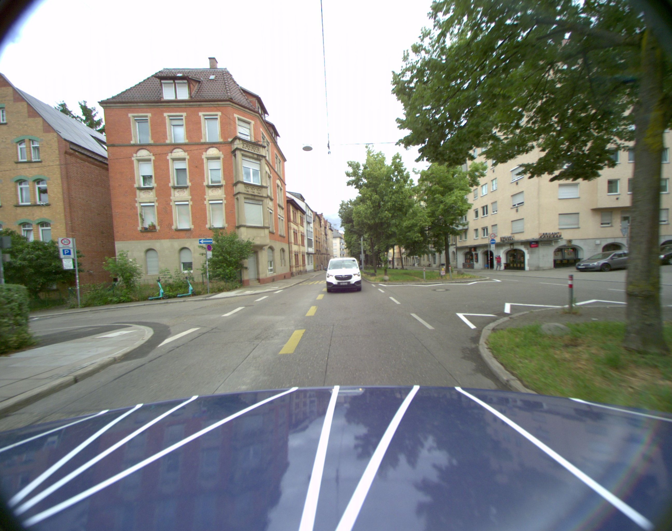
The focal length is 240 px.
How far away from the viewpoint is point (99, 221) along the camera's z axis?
64.3 ft

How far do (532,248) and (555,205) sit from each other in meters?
4.22

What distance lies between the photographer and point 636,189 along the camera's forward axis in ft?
9.73

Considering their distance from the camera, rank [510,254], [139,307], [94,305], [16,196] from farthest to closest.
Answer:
[510,254] > [16,196] > [94,305] > [139,307]

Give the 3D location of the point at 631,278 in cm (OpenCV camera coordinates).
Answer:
(363, 13, 291)

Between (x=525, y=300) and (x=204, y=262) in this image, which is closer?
(x=525, y=300)

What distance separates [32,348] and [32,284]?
588 inches

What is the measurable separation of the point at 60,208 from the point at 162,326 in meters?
18.6

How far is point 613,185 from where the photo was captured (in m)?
23.8

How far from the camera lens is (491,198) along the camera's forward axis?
29271mm

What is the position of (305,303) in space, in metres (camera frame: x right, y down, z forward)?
(-1.34, 1.47, 9.93)

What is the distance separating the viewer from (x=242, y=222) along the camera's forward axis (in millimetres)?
17230

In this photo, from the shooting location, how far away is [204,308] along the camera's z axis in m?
10.5

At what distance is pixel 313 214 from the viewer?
47.4 metres

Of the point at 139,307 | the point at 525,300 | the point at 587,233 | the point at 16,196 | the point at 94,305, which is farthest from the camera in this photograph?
the point at 587,233

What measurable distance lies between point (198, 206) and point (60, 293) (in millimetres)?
11952

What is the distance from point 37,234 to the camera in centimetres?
1740

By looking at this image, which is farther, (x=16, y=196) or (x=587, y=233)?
(x=587, y=233)

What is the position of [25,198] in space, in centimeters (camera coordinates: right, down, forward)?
(-2338, -517, 1766)

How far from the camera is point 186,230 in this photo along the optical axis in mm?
17655

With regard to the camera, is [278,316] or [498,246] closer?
[278,316]

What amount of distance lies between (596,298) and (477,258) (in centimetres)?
2891

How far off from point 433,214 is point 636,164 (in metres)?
14.0
